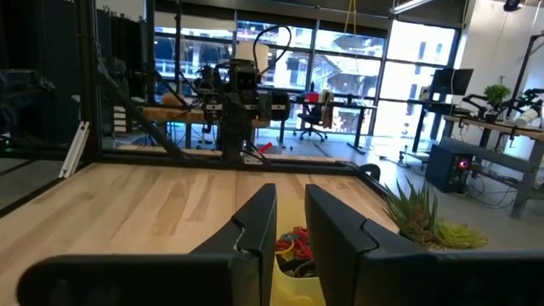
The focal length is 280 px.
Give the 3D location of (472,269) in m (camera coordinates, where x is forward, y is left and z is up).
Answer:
(0.037, -0.027, -0.016)

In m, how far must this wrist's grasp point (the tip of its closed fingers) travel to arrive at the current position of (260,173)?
0.657

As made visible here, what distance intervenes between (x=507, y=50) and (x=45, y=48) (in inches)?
236.35

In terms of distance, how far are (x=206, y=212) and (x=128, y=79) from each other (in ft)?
6.473

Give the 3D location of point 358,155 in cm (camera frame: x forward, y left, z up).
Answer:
(425.3, -134.1, -7.4)

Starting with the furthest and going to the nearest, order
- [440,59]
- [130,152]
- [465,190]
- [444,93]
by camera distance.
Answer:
[440,59], [444,93], [465,190], [130,152]

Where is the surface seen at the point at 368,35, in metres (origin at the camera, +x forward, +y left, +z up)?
(4.598, -1.628, 1.933)

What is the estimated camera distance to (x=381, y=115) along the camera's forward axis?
4.828m

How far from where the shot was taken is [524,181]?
2691 millimetres

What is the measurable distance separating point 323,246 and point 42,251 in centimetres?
44.6

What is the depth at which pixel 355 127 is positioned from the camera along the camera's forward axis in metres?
4.777

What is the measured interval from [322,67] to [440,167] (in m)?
2.399

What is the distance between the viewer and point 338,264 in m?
0.074

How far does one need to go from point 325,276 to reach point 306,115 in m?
4.336

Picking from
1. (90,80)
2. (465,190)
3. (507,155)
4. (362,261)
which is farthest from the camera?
(465,190)

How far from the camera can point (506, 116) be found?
10.300 ft

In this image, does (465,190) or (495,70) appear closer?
(465,190)

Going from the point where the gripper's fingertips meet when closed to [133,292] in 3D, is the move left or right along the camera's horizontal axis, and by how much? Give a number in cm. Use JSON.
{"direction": "left", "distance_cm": 2.8}

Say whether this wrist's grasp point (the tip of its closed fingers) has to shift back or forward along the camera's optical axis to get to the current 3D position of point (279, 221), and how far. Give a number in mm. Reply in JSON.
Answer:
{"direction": "forward", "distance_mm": 398}

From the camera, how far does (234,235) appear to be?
6.5cm

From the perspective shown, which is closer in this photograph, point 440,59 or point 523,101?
point 523,101

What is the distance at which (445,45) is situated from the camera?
4633mm

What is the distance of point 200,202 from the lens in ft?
1.828

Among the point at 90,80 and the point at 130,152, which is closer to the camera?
the point at 90,80

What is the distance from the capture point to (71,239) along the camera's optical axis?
1.319 ft

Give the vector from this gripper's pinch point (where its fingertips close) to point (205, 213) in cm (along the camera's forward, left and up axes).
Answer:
(40.7, 13.3, -9.8)

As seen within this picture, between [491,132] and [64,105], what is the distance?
5046 millimetres
